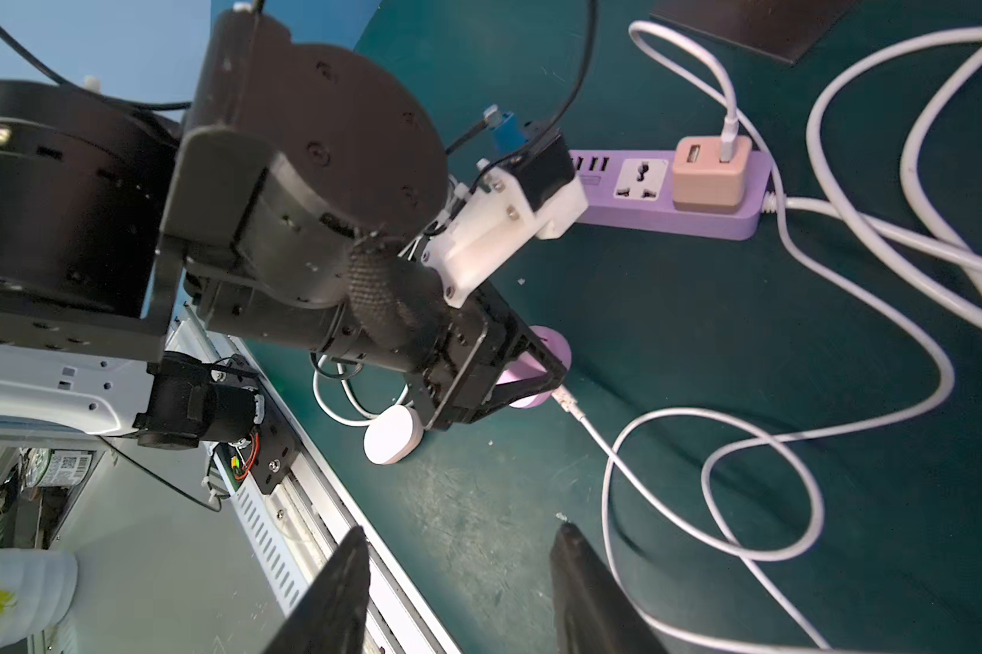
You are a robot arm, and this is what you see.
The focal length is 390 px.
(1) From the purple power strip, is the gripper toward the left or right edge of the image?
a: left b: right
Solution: a
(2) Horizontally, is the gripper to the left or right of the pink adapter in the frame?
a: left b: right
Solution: a
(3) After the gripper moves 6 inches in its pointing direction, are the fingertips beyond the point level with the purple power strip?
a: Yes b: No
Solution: b
